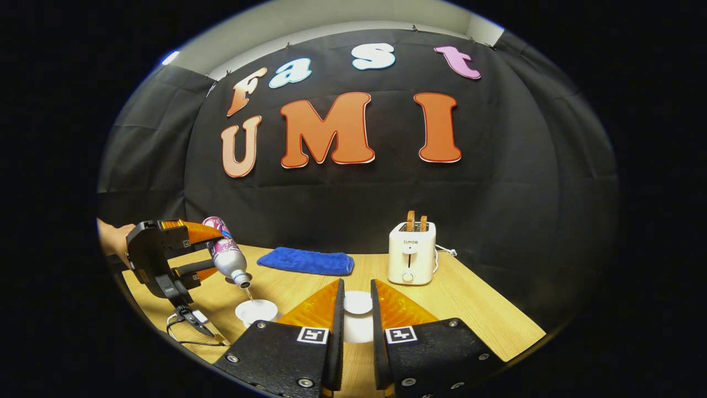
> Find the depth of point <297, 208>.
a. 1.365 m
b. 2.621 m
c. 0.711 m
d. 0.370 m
c. 0.711 m
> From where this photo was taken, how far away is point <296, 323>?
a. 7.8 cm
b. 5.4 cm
a. 7.8 cm
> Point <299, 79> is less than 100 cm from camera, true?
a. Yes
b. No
a. Yes
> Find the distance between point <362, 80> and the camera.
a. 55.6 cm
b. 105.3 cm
a. 55.6 cm
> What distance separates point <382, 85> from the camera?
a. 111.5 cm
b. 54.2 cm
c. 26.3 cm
b. 54.2 cm
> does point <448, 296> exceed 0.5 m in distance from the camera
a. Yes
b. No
b. No
